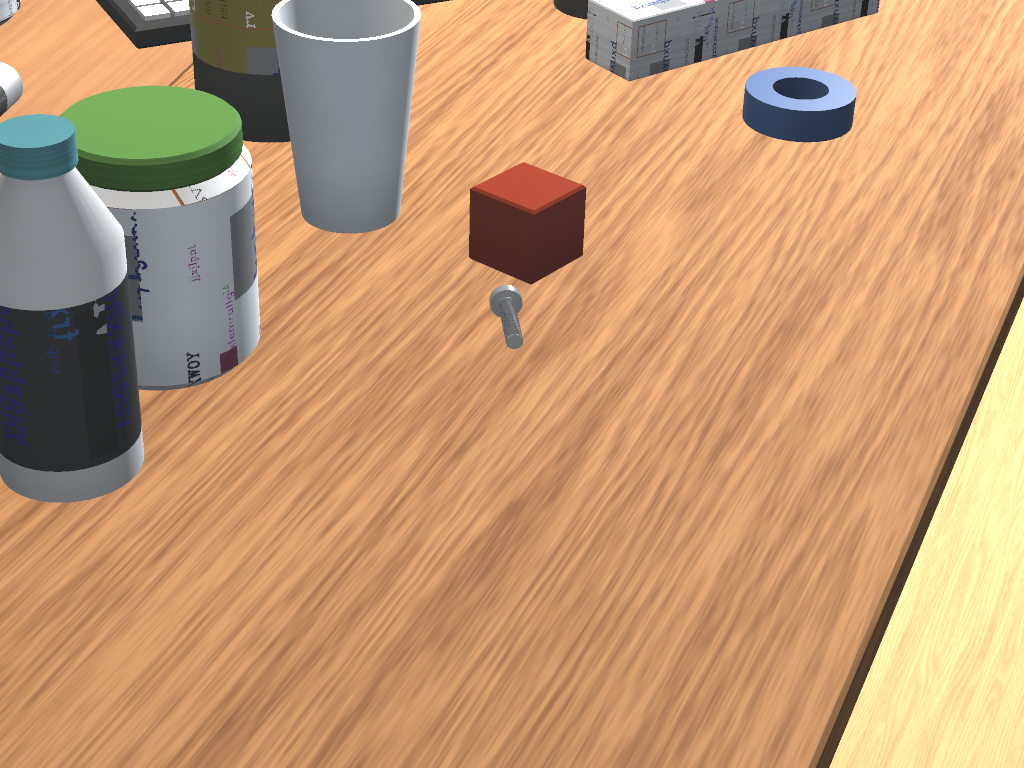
Input: Let me know how far beyond the bottle @ (62,324) the cup @ (348,105) sits along the viewing direction.
Output: 198 millimeters
Input: Let me know how far beyond the surface at (143,375) the surface at (1009,409) sits along the viewing direction.
Output: 1191 millimeters
Input: What's the distance to the jar @ (177,225) from the camera position?
Output: 785 millimeters
Input: farther from camera: the surface at (190,155) than the surface at (909,221)?
Output: no
Input: Say the depth of the surface at (198,140).
Output: 787 millimeters
Input: What is the distance between the camera and the surface at (246,137)?
Output: 1048 millimeters
